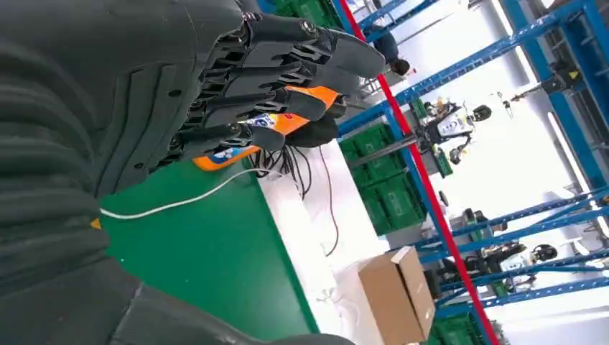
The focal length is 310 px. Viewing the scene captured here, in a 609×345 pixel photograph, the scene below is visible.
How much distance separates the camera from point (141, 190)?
0.41 meters

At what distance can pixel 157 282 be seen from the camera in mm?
379

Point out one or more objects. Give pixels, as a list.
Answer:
- cardboard box (396, 295)

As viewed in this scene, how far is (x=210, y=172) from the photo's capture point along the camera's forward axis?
20.80 inches
